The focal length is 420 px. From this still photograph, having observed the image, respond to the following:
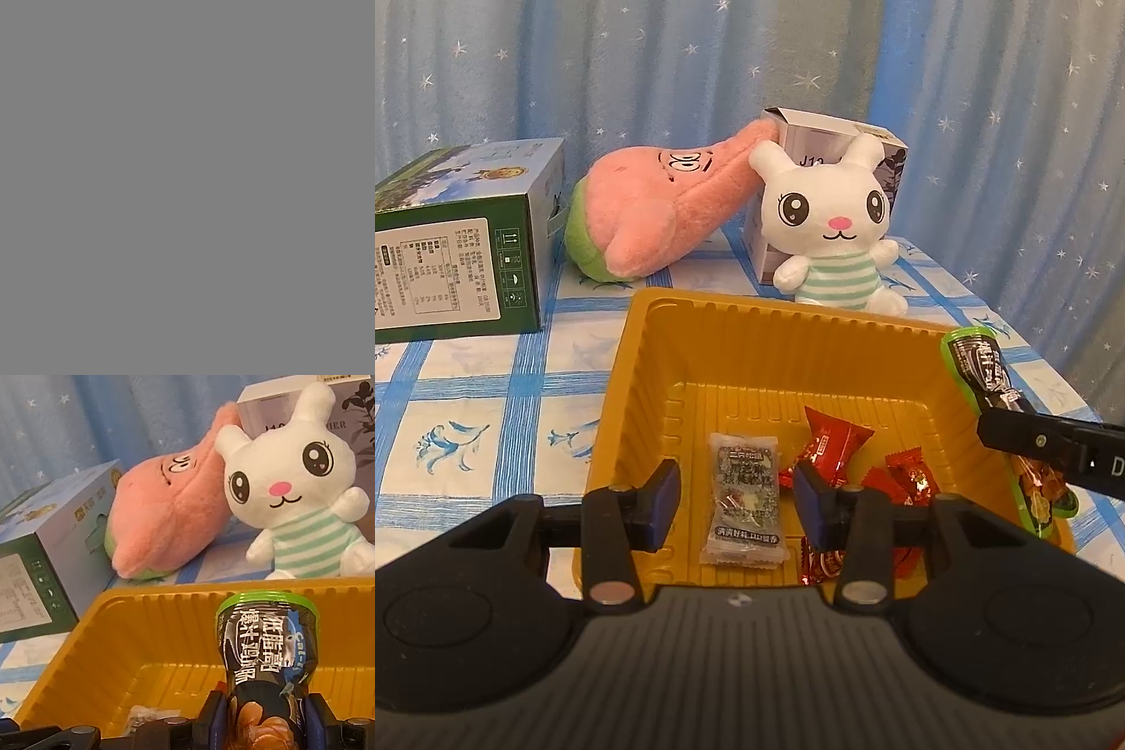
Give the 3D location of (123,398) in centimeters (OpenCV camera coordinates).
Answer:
(-12.6, -30.0, 73.4)

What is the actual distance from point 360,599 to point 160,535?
240mm

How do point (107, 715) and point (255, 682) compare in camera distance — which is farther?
point (107, 715)

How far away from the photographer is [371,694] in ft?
0.857

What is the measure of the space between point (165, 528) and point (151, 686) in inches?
6.93

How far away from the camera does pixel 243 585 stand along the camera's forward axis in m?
0.311

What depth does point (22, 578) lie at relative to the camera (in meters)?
0.462

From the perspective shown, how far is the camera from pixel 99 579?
0.533 meters

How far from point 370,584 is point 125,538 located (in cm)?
27.0

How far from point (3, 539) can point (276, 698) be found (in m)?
0.414

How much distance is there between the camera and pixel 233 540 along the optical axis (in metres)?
0.547

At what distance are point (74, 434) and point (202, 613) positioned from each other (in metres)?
0.584

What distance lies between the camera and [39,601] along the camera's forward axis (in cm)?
47.3

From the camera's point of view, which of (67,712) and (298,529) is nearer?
(67,712)

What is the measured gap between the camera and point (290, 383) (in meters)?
0.396

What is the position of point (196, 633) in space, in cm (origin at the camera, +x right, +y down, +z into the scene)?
(0.7, 5.6, 33.8)

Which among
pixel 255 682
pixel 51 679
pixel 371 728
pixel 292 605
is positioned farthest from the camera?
pixel 51 679

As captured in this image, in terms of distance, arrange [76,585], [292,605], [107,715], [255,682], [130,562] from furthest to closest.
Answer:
1. [76,585]
2. [130,562]
3. [107,715]
4. [292,605]
5. [255,682]

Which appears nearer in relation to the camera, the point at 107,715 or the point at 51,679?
the point at 51,679

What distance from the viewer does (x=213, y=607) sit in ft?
1.051

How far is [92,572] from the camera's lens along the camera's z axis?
523 mm

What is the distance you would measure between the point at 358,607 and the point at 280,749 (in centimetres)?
18.1

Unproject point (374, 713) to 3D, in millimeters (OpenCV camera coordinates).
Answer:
(122, 99, 248)
